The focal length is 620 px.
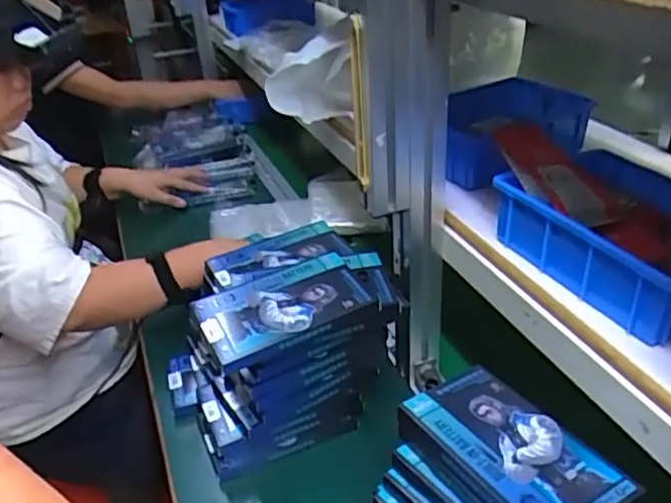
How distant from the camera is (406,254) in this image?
0.70 metres

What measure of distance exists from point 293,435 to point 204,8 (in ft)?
3.50

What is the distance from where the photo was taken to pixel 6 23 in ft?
2.60

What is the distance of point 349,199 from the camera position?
110.0 centimetres

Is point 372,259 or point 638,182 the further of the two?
point 372,259

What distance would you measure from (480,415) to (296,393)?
204mm

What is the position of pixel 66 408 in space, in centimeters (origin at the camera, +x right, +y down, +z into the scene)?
(-42.3, 24.7, 96.6)

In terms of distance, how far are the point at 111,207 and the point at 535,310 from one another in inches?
34.18

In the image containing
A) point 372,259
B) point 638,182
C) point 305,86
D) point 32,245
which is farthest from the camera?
point 305,86

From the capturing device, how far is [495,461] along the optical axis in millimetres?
475

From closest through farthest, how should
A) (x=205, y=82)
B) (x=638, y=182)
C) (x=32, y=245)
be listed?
(x=638, y=182) < (x=32, y=245) < (x=205, y=82)

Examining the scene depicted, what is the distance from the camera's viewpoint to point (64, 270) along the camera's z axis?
0.76 meters

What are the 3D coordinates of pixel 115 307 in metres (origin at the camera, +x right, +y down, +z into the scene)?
(-0.288, 0.073, 0.809)

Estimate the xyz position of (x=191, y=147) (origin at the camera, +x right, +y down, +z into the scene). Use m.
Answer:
(-0.280, -0.201, 1.205)

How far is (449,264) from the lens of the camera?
0.67 m

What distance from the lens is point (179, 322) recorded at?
2.728ft

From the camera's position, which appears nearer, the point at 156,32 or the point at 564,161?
the point at 564,161

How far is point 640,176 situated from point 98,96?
1.14 meters

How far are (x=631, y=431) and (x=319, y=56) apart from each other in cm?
62.2

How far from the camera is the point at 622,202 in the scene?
558 mm

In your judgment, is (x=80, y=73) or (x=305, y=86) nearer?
(x=305, y=86)

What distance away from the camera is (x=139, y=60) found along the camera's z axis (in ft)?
8.29

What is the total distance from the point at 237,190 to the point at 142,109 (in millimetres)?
343
